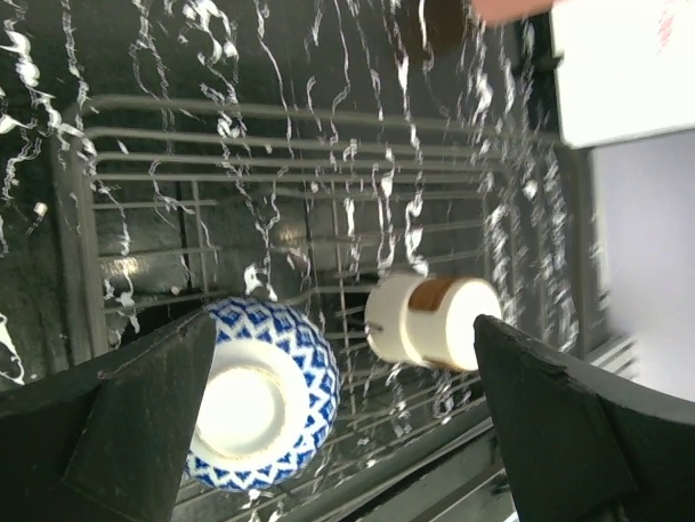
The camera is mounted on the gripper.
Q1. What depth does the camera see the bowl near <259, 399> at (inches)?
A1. I'd say 9.0 inches.

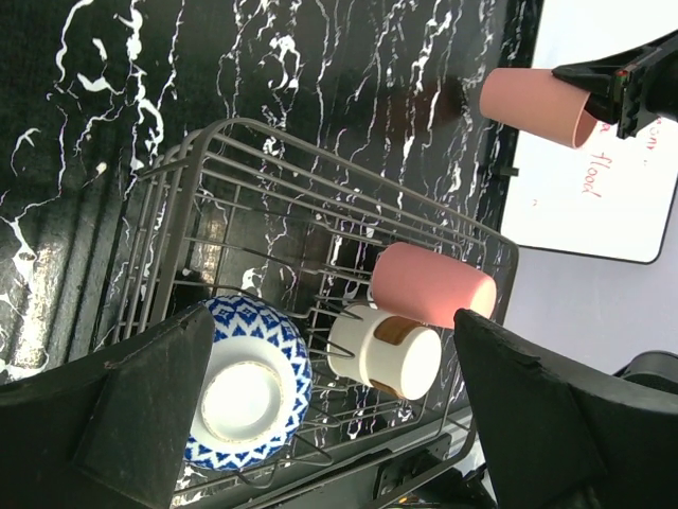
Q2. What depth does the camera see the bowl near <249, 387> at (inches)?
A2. I'd say 9.4 inches.

